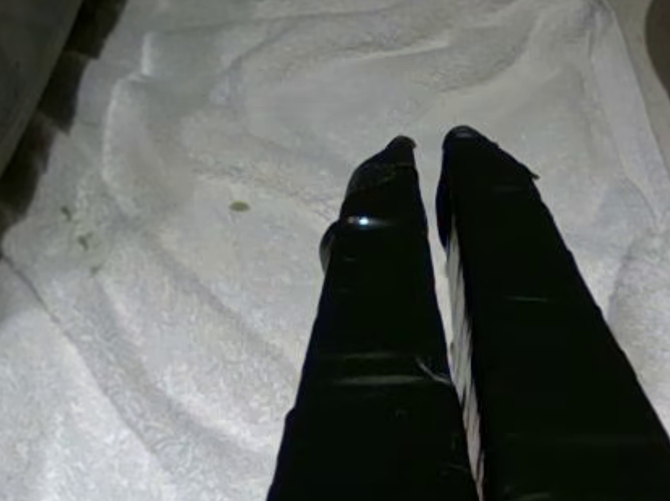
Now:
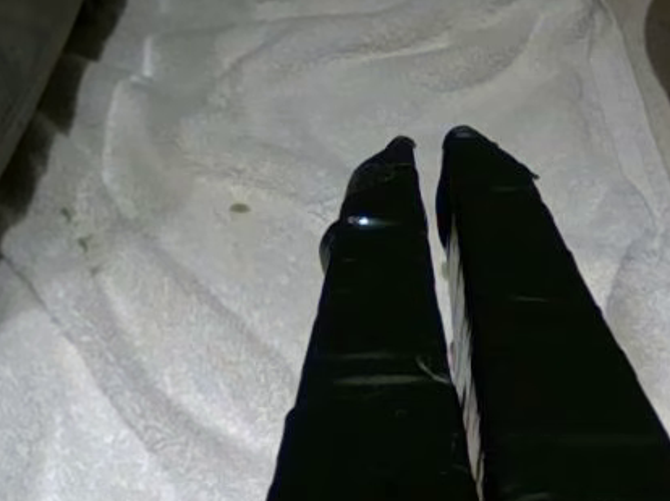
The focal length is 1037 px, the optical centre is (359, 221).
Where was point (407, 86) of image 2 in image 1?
[408, 85]
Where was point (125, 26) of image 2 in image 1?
[125, 24]
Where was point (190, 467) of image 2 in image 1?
[191, 468]
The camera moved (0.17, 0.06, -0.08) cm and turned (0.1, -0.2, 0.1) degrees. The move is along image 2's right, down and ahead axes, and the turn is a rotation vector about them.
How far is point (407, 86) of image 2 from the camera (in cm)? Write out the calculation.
Match in image 1: (408, 85)
Lens distortion: small
Corrected for the turn = (408, 85) rotated by (-0.1, 0.2, -0.1) degrees = (411, 87)
Disparity in x = 411 - 407 = 4 px, too small to triangulate
Estimated depth ≈ 49.7 cm
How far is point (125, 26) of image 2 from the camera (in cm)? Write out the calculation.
Match in image 1: (125, 24)
Lens distortion: small
Corrected for the turn = (125, 24) rotated by (-0.1, 0.2, -0.1) degrees = (129, 26)
Disparity in x = 129 - 125 = 4 px, too small to triangulate
Estimated depth ≈ 52.4 cm
